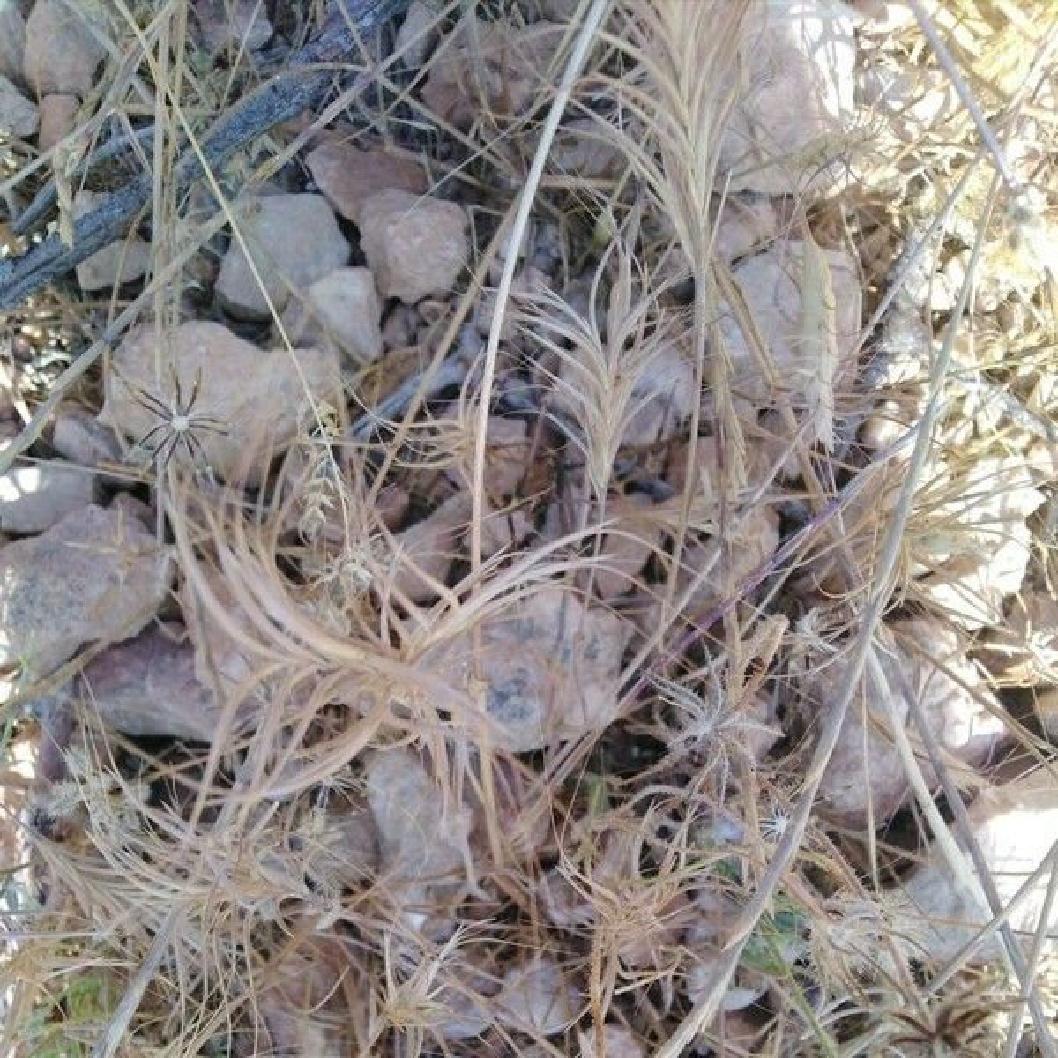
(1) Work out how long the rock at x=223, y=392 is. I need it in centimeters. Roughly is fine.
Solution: Around 6cm.
